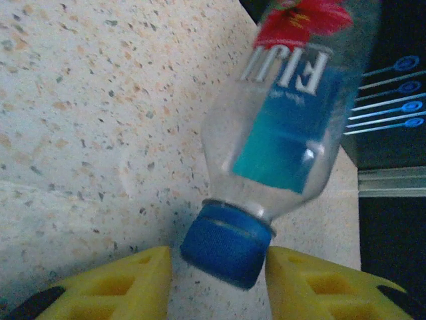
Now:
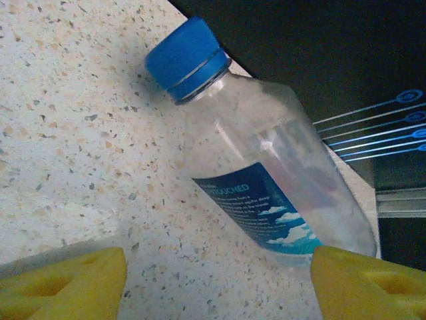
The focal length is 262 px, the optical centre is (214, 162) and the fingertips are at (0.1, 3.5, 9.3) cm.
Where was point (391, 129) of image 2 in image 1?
[382, 101]
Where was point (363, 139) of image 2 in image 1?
[355, 110]
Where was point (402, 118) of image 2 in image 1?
[395, 88]
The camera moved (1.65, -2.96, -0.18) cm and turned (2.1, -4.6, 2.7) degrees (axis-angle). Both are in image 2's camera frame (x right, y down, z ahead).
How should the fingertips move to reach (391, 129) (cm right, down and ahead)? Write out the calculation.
Match in image 1: (382, 101)
Lens distortion: small
Corrected for the turn = (382, 101) rotated by (-2.1, 4.6, -2.7) degrees = (409, 99)
Shift in y = 99 − 129 = -30 px
Pixels from centre = 99 − 162 = -63 px
Depth = (focal length × move down − pixels from centre × move ahead) / shift = (262 × (-2.96) − (-63) × (-0.18)) / (-30) = (-775.52 − 11.34) / (-30) = -786.86 / (-30) = 26.2 cm
Right of the camera ≈ 18.0 cm
Down from the camera ≈ -3.4 cm
From the fingertips = (right, down, depth) − fingertips = (18.0, -3.4, 26.2) − (0.1, 3.5, 9.3) = (17.9, -6.9, 16.9) cm
Between the fingers? no
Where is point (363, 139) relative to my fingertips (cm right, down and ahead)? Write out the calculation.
Match in image 1: (355, 110)
Lens distortion: small
Corrected for the turn = (355, 110) rotated by (-2.1, 4.6, -2.7) degrees = (380, 110)
Shift in y = 110 − 139 = -29 px
Pixels from centre = 110 − 162 = -52 px
Depth = (focal length × move down − pixels from centre × move ahead) / shift = (262 × (-2.96) − (-52) × (-0.18)) / (-29) = (-775.52 − 9.36) / (-29) = -784.88 / (-29) = 27.1 cm
Right of the camera ≈ 15.7 cm
Down from the camera ≈ -2.5 cm
From the fingertips = (right, down, depth) − fingertips = (15.7, -2.5, 27.1) − (0.1, 3.5, 9.3) = (15.6, -6.0, 17.8) cm
Between the fingers? no
